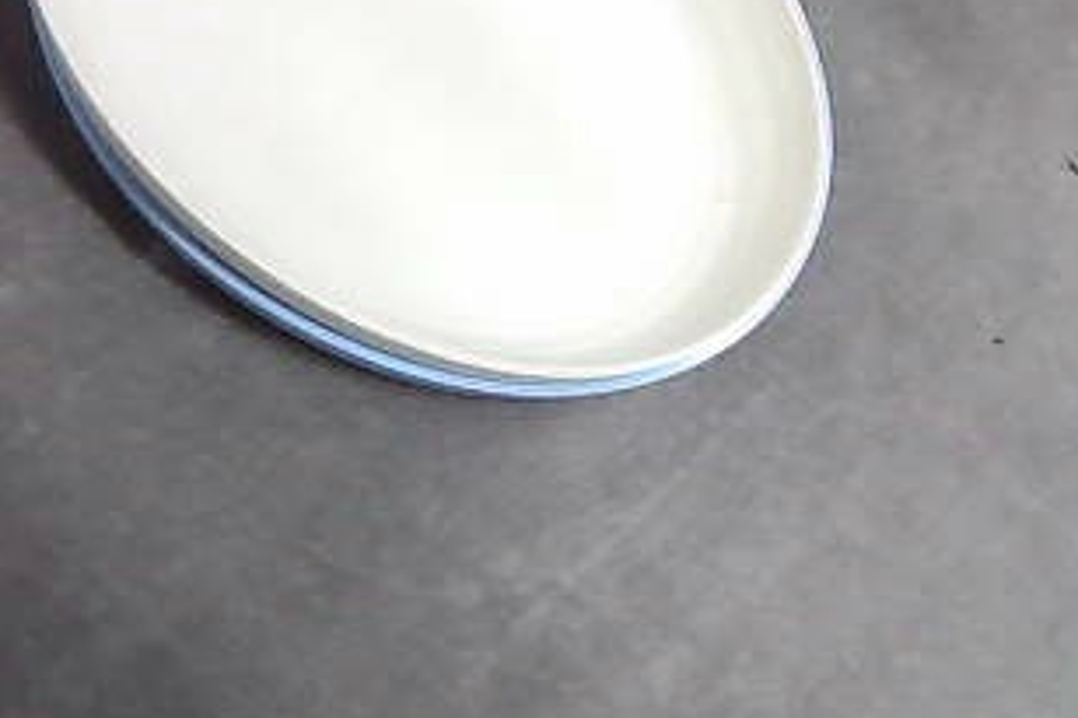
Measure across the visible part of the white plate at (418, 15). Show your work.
True size ~ 20.0 cm
Opposite edges: (40, 35), (813, 35)
Size in the image = 813 - 40 = 773 px
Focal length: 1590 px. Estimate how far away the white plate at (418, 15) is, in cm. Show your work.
Depth = focal length * true size / size in the image = 1590 * 20.0 / 773 = 41.1 cm
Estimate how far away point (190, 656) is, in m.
0.325
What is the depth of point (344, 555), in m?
0.349
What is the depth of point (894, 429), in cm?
43.6
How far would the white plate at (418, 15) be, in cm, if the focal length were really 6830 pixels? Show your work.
Depth = focal length * true size / size in the image = 6830 * 20.0 / 773 = 176.7 cm
